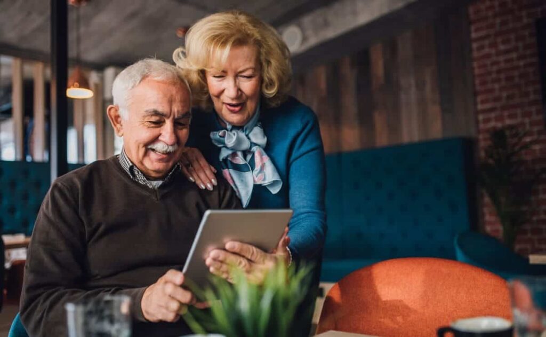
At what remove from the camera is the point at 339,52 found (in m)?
5.97

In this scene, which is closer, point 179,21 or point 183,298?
point 183,298

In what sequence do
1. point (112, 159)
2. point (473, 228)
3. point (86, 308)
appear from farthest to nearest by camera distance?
point (473, 228) > point (112, 159) > point (86, 308)

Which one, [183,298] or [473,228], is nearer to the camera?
[183,298]

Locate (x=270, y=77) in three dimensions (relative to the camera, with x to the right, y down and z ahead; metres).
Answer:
(-0.01, -0.32, 1.79)

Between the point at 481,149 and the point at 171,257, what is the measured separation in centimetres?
418

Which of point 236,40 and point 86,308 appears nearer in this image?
point 86,308

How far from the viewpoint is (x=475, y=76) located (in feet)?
16.5

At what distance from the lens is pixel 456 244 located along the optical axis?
337 centimetres

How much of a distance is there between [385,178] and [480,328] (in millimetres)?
4651

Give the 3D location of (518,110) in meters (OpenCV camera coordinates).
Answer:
(2.28, -0.54, 4.76)

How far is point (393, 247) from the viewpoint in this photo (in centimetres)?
525

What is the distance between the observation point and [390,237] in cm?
527

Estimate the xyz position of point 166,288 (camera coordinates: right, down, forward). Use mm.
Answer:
(-214, 242, 1032)

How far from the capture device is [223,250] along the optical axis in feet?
3.36

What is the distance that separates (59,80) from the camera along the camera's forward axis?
289 centimetres

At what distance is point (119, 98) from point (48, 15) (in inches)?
196

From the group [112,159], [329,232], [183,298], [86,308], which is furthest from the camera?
[329,232]

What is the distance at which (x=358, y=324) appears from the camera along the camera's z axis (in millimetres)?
1319

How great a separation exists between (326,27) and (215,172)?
4.44 m

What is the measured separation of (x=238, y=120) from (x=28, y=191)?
11.8ft

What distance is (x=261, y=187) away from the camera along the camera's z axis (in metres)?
1.73

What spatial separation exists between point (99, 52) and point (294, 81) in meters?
2.72
